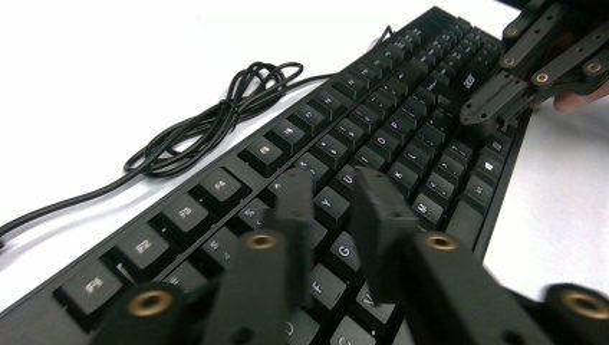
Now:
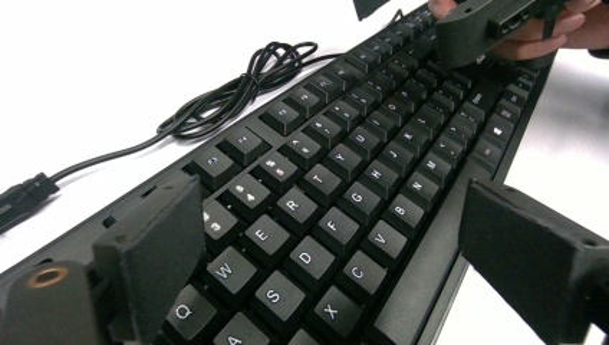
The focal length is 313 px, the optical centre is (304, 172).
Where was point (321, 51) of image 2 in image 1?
[307, 72]
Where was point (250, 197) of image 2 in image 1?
[226, 256]
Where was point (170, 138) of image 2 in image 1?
[140, 177]
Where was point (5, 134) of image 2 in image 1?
out of view
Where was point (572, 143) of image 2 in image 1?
[560, 173]
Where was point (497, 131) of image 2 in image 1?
[488, 166]
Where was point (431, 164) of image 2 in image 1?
[422, 207]
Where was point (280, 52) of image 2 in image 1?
[264, 73]
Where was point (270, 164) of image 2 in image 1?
[249, 214]
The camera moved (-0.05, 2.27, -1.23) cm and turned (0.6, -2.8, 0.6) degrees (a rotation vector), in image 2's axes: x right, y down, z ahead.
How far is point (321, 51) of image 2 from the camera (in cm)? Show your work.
Same point in image 1: (307, 72)
Lens distortion: small
With the camera's turn undone = (307, 72) rotated by (-0.6, 2.8, -0.6) degrees = (321, 75)
Parallax in y = 75 - 51 = 24 px
Pixels from centre = 75 - 172 = -97 px
Depth = (focal length · move down - pixels from centre · move ahead) / parallax = (313 · 2.27 - (-97) · (-1.23)) / 24 = (710.51 - 119.31) / 24 = 591.2 / 24 = 24.6 cm
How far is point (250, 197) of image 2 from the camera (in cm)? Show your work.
Same point in image 1: (226, 256)
Lens distortion: small
With the camera's turn undone = (226, 256) rotated by (-0.6, 2.8, -0.6) degrees = (243, 259)
Parallax in y = 259 - 197 = 62 px
Pixels from centre = 259 - 172 = 87 px
Depth = (focal length · move down - pixels from centre · move ahead) / parallax = (313 · 2.27 - 87 · (-1.23)) / 62 = (710.51 - (-107.01)) / 62 = 817.52 / 62 = 13.2 cm
